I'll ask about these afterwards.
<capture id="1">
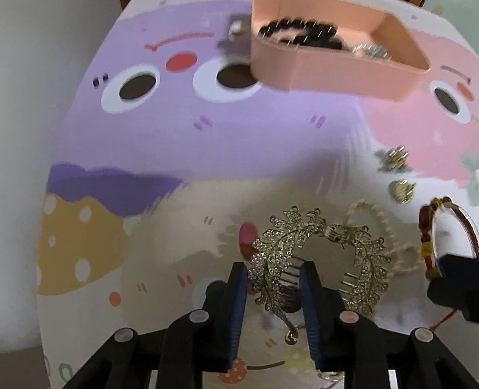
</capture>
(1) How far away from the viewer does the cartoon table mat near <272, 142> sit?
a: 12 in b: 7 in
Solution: b
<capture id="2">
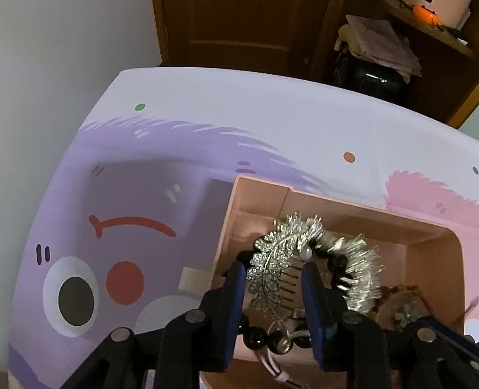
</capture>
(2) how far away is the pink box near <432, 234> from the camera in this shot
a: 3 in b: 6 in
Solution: b
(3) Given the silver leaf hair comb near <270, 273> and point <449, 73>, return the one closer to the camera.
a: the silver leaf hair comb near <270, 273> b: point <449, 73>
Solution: a
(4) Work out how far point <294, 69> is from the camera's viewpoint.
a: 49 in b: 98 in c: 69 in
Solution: a
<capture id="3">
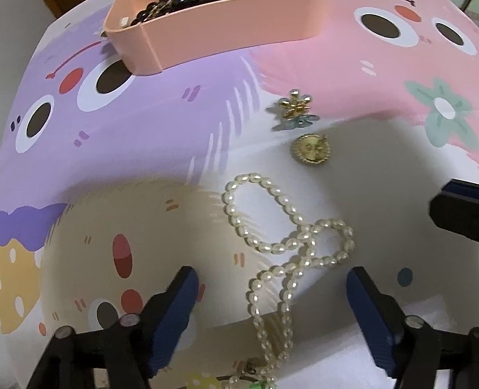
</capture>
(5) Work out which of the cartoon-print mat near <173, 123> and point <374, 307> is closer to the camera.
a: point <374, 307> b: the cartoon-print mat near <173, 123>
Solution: a
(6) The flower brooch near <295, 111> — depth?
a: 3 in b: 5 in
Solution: b
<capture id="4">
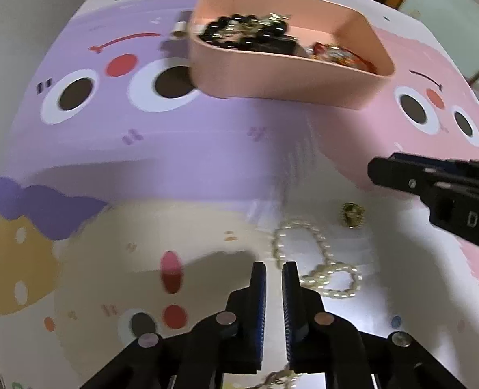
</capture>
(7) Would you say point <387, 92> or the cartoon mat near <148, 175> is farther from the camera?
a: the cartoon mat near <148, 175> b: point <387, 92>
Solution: b
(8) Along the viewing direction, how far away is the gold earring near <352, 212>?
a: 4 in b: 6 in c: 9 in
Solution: b
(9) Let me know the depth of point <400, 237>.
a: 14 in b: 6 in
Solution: b
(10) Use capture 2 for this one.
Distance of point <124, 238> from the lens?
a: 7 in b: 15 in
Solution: a
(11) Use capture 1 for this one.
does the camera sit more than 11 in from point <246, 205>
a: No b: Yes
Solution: a
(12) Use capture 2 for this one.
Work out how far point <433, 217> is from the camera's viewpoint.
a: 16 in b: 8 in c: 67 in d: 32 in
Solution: b
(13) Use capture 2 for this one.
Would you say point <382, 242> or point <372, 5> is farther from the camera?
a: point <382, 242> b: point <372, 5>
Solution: b
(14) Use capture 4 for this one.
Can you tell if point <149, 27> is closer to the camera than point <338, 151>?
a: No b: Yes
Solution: a
